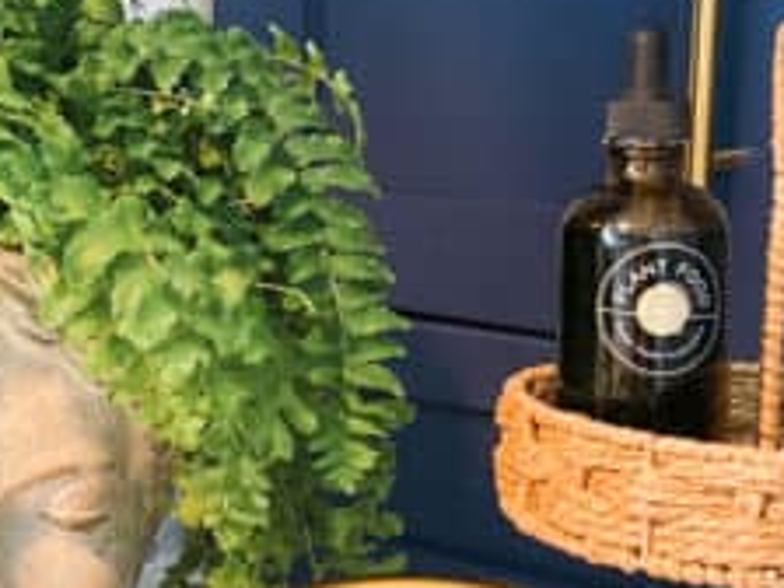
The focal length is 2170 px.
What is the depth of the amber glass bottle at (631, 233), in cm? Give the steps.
Edges: (652, 30), (641, 431)
Real size ≈ 16.3 cm
Size in pixels = √((652 - 641)² + (431 - 30)²) = 401 px
Distance = focal length · real size / size in pixels = 2170 · 16.3 / 401 = 88.2 cm
